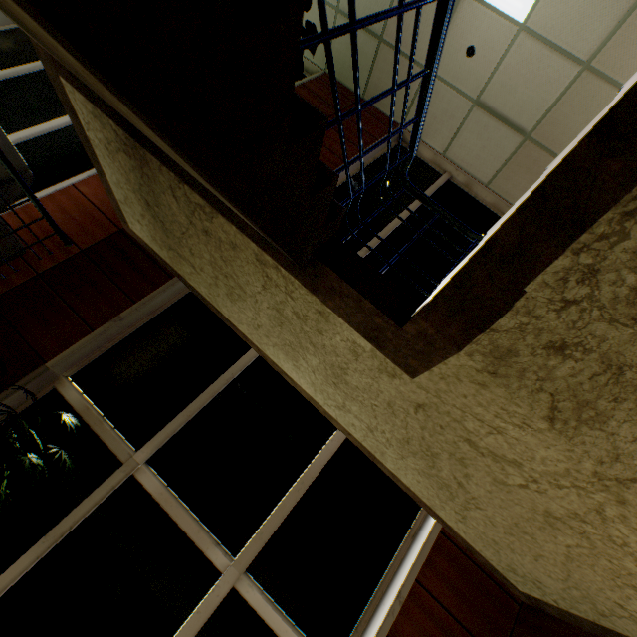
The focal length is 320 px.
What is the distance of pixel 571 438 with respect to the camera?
1.33m

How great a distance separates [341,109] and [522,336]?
6301mm

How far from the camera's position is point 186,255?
3.10m

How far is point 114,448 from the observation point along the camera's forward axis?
124 inches

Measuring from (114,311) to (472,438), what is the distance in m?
3.69

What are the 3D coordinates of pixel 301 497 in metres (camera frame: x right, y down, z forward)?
(-0.18, 1.85, 3.29)

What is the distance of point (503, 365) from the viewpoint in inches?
53.9

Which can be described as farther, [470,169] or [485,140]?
[470,169]

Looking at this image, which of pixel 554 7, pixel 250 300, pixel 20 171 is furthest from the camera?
pixel 554 7

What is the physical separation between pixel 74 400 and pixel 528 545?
417cm

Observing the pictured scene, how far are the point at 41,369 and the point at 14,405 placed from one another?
408 mm

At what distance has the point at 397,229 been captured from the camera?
5.25 metres

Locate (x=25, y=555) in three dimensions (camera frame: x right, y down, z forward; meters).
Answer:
(-2.44, 1.98, 2.65)

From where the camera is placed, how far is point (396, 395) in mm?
2098

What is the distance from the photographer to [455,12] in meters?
4.68

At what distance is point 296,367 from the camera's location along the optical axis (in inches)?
122

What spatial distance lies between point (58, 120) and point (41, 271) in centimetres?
278

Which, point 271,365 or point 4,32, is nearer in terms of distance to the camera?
point 271,365

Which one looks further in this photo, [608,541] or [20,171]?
[20,171]

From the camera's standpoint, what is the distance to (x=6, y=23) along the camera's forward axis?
5473 millimetres

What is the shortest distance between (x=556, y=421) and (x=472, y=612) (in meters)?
2.90

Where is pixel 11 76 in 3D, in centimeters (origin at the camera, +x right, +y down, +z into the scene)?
(-483, -381, 501)

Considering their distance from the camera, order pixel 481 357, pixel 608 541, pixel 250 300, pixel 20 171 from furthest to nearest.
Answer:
pixel 20 171 > pixel 250 300 > pixel 608 541 > pixel 481 357
